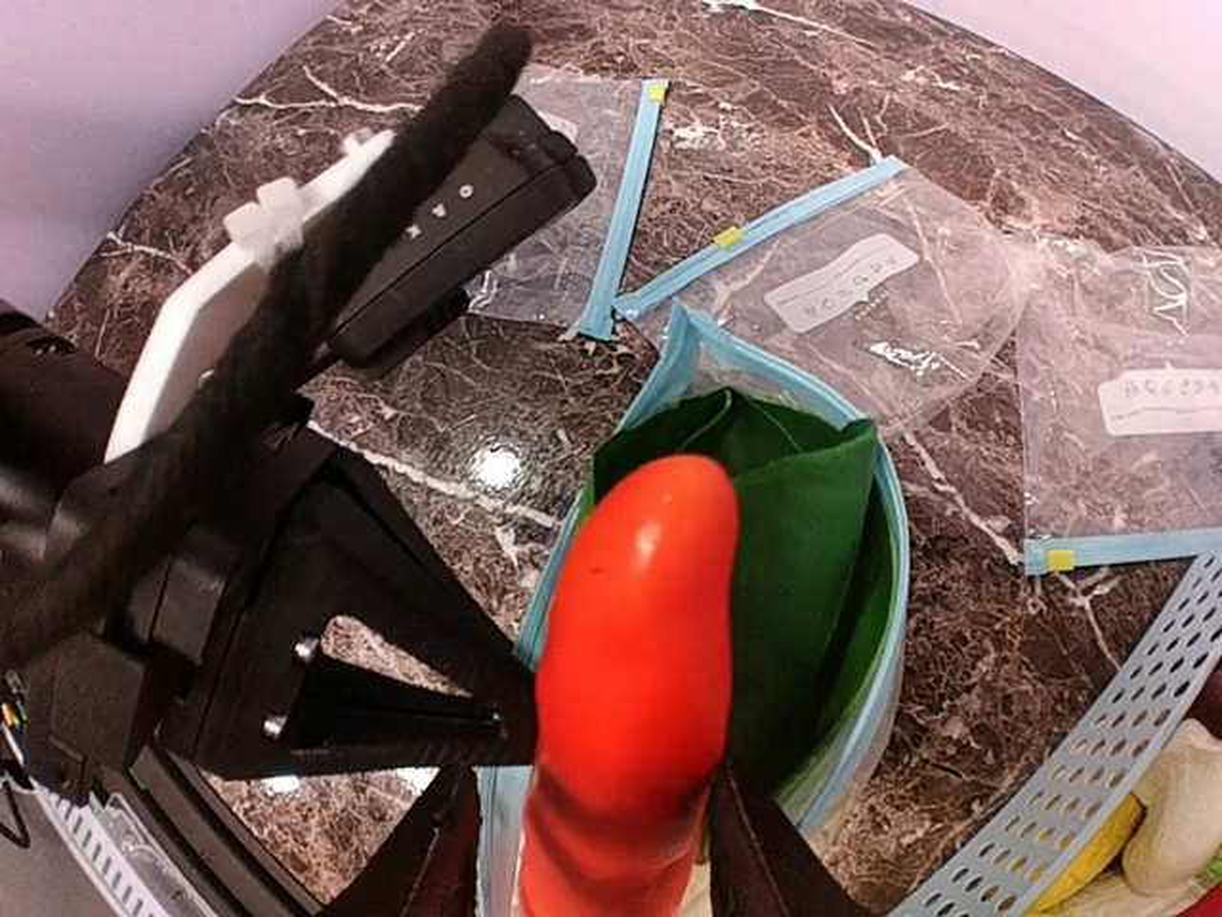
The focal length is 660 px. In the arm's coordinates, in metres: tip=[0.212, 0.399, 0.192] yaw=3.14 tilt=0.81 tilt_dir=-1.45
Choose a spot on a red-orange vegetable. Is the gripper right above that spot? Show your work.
Red-orange vegetable: at (634, 673)
Where the gripper would land: (595, 792)
Error right in the picture ≈ 0.007 m
Error up in the picture ≈ 0.019 m
Picture right, in the arm's axes = (cos(yaw), sin(yaw)) = (cos(3.14), sin(3.14)) = (-1.000, 0.002)
Picture up, in the arm's axes = (-sin(yaw), cos(yaw)) = (-0.002, -1.000)
Move = error right * picture right + error up * picture up = 0.007 * (-1.000, 0.002) + 0.019 * (-0.002, -1.000) = (-0.007, -0.019) m
Goal = tip + move = (0.212, 0.399) + (-0.007, -0.019) = (0.205, 0.380) m
Length of the move = sqrt((-0.007)^2 + (-0.019)^2) = 0.02025 m
Lined up (within 0.02 m)? 0.02025 >= 0.02, so no
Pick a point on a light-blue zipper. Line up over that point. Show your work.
Light-blue zipper: at (596, 323)
Where the gripper would land: (595, 792)
Error right in the picture ≈ -0.021 m
Error up in the picture ≈ 0.193 m
Picture right, in the arm's axes = (cos(yaw), sin(yaw)) = (cos(3.14), sin(3.14)) = (-1.000, 0.002)
Picture up, in the arm's axes = (-sin(yaw), cos(yaw)) = (-0.002, -1.000)
Move = error right * picture right + error up * picture up = -0.021 * (-1.000, 0.002) + 0.193 * (-0.002, -1.000) = (0.021, -0.193) m
Goal = tip + move = (0.212, 0.399) + (0.021, -0.193) = (0.233, 0.206) m
Length of the move = sqrt(0.021^2 + (-0.193)^2) = 0.194 m
Lined up before the move (within 0.02 m)? 0.194 >= 0.02, so no
